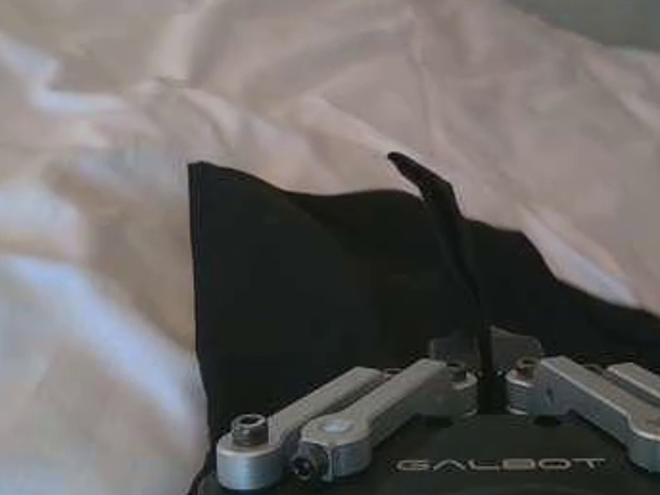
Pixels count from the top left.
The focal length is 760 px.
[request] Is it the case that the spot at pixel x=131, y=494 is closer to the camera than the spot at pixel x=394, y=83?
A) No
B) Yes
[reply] B
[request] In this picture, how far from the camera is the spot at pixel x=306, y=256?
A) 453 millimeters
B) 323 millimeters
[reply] B
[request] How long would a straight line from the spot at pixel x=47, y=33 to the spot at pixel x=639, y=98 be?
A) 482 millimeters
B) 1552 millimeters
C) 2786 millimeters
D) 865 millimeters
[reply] D
